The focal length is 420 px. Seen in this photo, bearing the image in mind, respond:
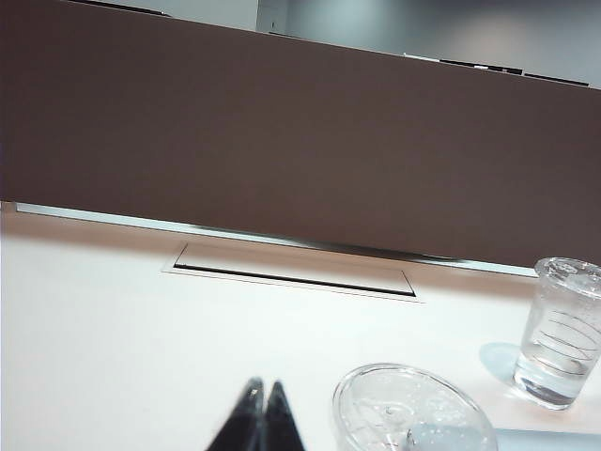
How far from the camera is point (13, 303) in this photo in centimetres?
50.4

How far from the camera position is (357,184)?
0.732 meters

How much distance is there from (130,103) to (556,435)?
0.696m

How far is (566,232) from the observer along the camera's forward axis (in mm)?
779

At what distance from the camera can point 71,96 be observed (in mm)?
664

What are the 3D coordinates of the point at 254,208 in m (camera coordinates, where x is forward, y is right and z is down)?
(0.747, -0.094, -0.033)

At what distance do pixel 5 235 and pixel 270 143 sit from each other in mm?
438

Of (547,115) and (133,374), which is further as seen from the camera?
(547,115)

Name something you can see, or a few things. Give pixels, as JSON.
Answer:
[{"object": "clear lid", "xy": [412, 410]}]

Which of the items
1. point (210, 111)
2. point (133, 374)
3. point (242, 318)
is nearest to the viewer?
point (133, 374)

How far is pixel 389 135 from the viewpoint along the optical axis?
699 millimetres

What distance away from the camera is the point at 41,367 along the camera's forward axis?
0.414 m

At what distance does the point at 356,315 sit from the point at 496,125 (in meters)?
0.387

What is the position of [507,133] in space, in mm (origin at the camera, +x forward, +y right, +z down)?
(701, 326, -152)

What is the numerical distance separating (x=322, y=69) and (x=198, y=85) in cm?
19.3

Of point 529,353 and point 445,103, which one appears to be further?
point 445,103

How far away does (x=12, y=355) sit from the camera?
42.3cm

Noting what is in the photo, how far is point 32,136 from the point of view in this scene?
68.8 cm
